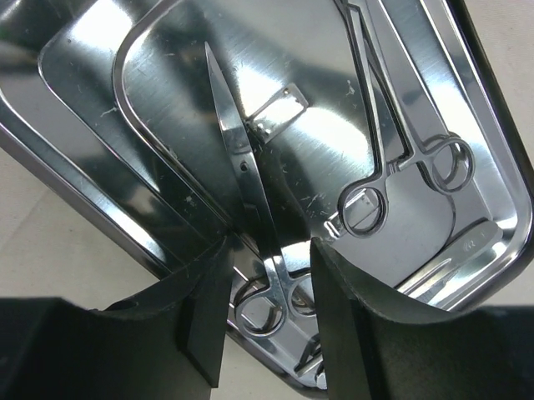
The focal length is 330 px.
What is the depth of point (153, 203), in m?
0.134
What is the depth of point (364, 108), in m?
0.140
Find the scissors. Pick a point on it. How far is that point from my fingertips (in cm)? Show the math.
Where the fingertips would meet: pixel (270, 244), depth ≈ 14.9 cm
Scissors: pixel (370, 191), depth ≈ 15.4 cm
Ahead = object depth - fingertip depth = 15.4 - 14.9 = 0.5 cm
Right of the fingertips ≈ 4.7 cm
Down from the fingertips ≈ -2.4 cm
Distance = sqrt(ahead^2 + right^2 + down^2) = sqrt(0.5^2 + 4.7^2 + (-2.4)^2) = 5.3 cm
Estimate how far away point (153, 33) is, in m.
0.115
